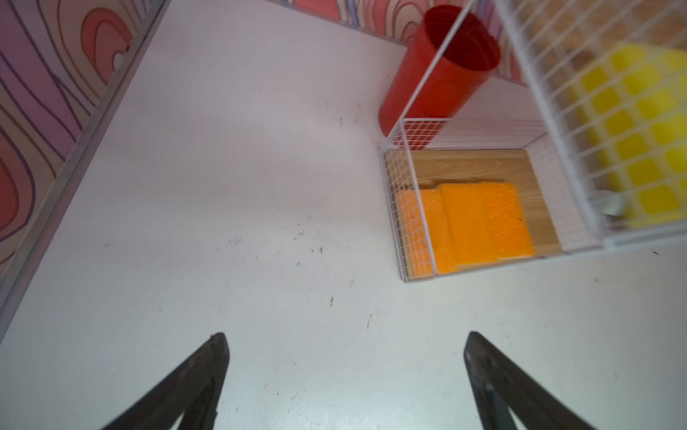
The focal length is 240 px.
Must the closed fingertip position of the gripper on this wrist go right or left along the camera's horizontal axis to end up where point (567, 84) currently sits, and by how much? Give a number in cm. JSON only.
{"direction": "right", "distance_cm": 12.8}

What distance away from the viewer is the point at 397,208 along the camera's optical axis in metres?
0.356

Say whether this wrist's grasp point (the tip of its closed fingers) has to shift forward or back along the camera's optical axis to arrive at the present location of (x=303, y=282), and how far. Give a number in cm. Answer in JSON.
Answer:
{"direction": "forward", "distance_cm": 22.1}

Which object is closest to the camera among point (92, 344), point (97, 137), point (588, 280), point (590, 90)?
point (590, 90)

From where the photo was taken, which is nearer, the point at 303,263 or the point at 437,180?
the point at 303,263

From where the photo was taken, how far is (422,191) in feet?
1.168

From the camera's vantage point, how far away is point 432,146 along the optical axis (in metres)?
0.427

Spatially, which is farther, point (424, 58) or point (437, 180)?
point (437, 180)

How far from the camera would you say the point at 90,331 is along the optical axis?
0.255m

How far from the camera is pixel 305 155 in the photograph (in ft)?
1.209

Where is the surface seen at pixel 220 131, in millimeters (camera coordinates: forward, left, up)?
(351, 183, 109)

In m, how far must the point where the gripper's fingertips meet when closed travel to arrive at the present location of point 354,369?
0.244

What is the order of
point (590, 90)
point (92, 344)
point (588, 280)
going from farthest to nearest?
point (588, 280) → point (92, 344) → point (590, 90)

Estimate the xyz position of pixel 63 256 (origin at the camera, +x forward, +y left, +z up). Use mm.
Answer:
(269, 316, -47)

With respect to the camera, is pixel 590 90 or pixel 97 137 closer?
pixel 590 90

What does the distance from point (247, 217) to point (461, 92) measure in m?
0.317

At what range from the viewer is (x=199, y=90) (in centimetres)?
36.2

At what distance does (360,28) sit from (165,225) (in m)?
0.485

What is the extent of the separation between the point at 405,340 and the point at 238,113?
389 millimetres

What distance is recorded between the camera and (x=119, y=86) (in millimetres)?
351

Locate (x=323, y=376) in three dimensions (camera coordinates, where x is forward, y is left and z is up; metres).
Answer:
(0.289, 0.027, -0.186)

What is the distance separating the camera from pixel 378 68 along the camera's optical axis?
455mm

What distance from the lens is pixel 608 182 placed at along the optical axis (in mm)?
122

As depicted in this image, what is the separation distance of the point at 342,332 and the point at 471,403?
0.637ft

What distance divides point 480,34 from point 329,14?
1.028ft

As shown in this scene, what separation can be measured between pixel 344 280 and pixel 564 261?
39.4 cm

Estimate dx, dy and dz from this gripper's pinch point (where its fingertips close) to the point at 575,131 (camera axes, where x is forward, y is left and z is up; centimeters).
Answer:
(4.1, -13.0, 9.3)
